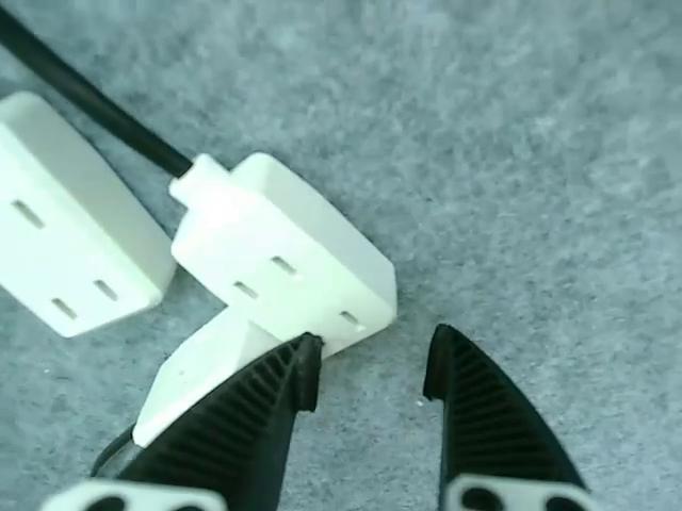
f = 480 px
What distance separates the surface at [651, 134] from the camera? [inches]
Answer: 5.9 inches.
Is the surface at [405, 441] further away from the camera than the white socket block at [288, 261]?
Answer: Yes.
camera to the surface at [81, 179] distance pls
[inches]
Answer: 5.4 inches.
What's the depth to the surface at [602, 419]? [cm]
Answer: 22.0 centimeters.
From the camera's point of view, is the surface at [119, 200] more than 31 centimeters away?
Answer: No.
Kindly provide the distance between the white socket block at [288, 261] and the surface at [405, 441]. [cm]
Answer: 13.1 centimeters.
